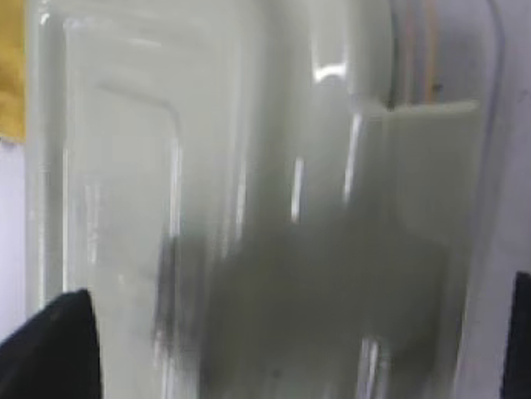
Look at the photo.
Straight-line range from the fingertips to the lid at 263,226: 3 cm.
